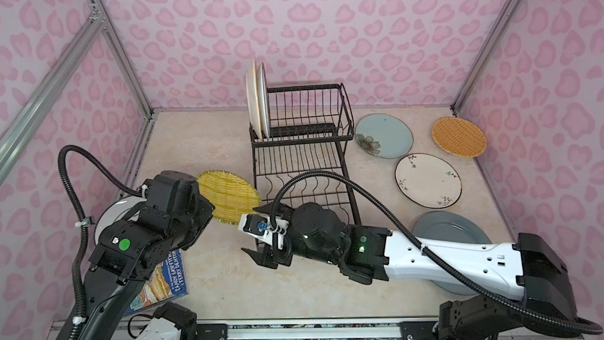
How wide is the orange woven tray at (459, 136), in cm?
18.3
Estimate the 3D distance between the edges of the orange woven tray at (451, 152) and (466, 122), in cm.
14.6
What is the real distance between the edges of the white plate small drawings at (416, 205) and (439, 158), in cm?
19.5
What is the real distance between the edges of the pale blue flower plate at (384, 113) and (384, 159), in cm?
19.2
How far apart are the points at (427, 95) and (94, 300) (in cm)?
118.7
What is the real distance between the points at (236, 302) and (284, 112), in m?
0.513
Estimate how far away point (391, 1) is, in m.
0.955
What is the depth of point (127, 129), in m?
1.143
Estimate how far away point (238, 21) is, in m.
0.997
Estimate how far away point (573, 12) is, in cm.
76.9
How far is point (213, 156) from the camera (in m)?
1.094
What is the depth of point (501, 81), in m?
1.036
